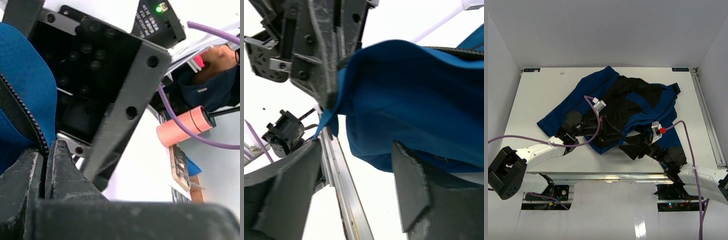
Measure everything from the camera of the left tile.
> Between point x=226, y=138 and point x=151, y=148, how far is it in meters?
1.811 m
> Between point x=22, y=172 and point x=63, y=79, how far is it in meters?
0.128 m
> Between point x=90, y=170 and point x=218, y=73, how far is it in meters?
1.614 m
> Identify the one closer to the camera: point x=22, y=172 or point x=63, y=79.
point x=22, y=172
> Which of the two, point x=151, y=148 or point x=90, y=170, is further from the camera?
point x=151, y=148
